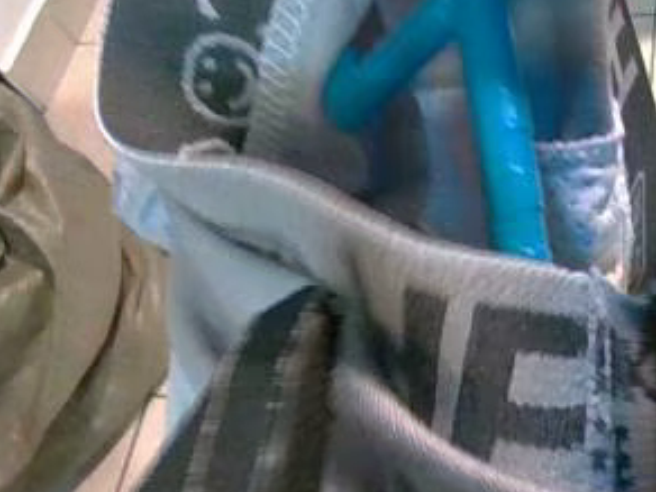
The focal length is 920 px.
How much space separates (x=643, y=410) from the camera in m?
0.091

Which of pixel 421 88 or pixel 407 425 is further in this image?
pixel 421 88

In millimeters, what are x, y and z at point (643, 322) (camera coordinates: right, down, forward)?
(34, 8, 95)

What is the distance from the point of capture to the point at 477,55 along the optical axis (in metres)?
0.100

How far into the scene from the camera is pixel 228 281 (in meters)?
0.119

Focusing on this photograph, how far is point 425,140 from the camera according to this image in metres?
0.131

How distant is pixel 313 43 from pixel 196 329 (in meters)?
0.042

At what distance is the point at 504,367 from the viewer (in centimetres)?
9.1

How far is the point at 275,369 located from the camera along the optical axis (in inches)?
3.55

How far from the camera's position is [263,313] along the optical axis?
0.328 ft

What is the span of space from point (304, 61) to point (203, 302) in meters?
0.035

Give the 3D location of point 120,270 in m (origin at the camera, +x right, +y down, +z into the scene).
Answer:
(-0.225, 0.027, 1.039)

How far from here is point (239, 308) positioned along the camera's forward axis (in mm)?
119

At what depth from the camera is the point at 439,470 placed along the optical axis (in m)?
0.090

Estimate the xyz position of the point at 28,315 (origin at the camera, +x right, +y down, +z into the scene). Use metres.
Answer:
(-0.293, 0.068, 0.948)

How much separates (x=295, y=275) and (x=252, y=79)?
30 millimetres

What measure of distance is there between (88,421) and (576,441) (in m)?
1.026

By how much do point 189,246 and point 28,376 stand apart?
905 millimetres

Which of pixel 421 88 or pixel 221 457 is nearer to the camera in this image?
pixel 221 457
